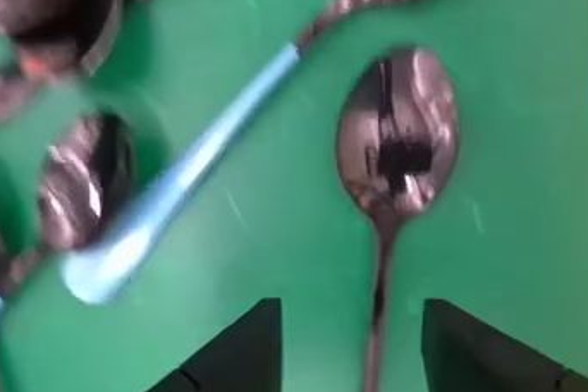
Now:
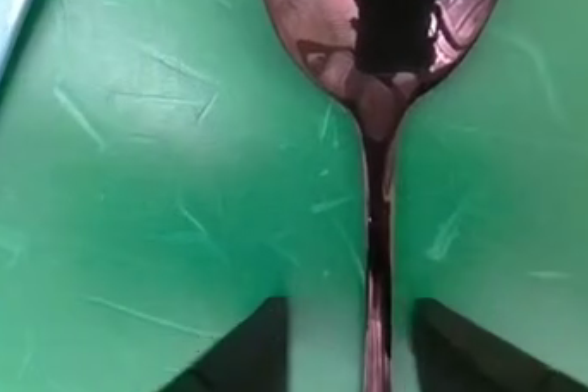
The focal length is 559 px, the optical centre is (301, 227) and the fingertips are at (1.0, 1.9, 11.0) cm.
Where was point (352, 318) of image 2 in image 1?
[359, 337]
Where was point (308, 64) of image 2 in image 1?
[353, 194]
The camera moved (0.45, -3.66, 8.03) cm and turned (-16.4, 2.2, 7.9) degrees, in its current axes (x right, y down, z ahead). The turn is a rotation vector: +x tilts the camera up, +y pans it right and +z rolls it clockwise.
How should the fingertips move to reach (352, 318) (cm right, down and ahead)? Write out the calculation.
In image 1: (359, 337)
Lens distortion: small
Corrected for the turn = (359, 337) rotated by (16.4, -2.2, -7.9) degrees = (340, 168)
Disparity in y = 168 - 318 = -150 px
Pixels from centre = 168 - 227 = -59 px
Depth = (focal length * move down - pixels from centre * move ahead) / disparity = (559 * (-3.66) - (-59) * 8.03) / (-150) = (-2045.94 - (-473.77)) / (-150) = -1572.17 / (-150) = 10.5 cm
Right of the camera = (x - centre x) * depth / focal length = (352 - 301) * 10.5 / 559 = 1.0 cm
Down from the camera = (y - centre y) * depth / focal length = (318 - 227) * 10.5 / 559 = 1.7 cm
From the fingertips = (right, down, depth) - fingertips = (1.0, 1.7, 10.5) - (1.0, 1.9, 11.0) = (0.0, -0.2, -0.5) cm
Between the fingers? yes
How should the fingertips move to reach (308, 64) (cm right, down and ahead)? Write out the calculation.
In image 1: (353, 194)
Lens distortion: small
Corrected for the turn = (353, 194) rotated by (16.4, -2.2, -7.9) degrees = (317, 21)
Disparity in y = 21 - 64 = -43 px
Pixels from centre = 21 - 227 = -206 px
Depth = (focal length * move down - pixels from centre * move ahead) / disparity = (559 * (-3.66) - (-206) * 8.03) / (-43) = (-2045.94 - (-1654.18)) / (-43) = -391.76 / (-43) = 9.1 cm
Right of the camera = (x - centre x) * depth / focal length = (308 - 301) * 9.1 / 559 = 0.1 cm
Down from the camera = (y - centre y) * depth / focal length = (64 - 227) * 9.1 / 559 = -2.7 cm
From the fingertips = (right, down, depth) - fingertips = (0.1, -2.7, 9.1) - (1.0, 1.9, 11.0) = (-0.9, -4.6, -1.9) cm
Between the fingers? no
